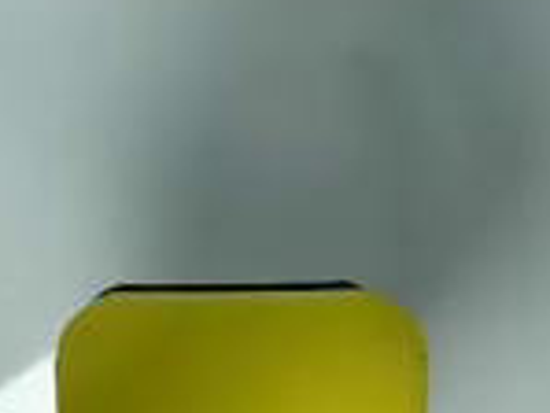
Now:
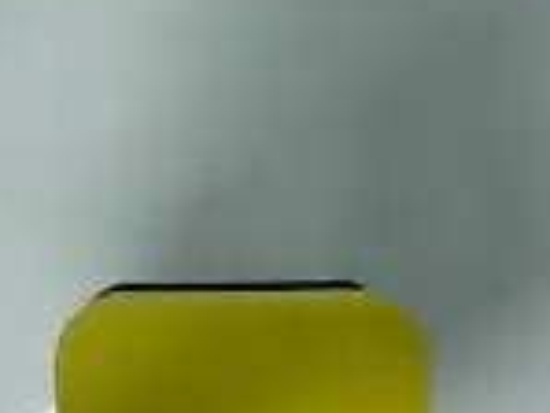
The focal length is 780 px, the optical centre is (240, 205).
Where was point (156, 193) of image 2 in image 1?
[97, 128]
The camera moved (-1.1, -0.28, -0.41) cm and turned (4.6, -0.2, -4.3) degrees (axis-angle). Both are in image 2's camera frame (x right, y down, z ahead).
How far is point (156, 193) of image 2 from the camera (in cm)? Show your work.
Same point in image 1: (97, 128)
Lens distortion: small
Corrected for the turn = (97, 128) rotated by (-4.6, 0.2, 4.3) degrees = (104, 181)
Disparity in x = 104 - 156 = -52 px
Pixels from centre = 104 - 240 = -136 px
Depth = (focal length · move right - pixels from centre · move ahead) / disparity = (780 · (-1.1) - (-136) · (-0.41)) / (-52) = (-858 - 55.76) / (-52) = -913.76 / (-52) = 17.6 cm
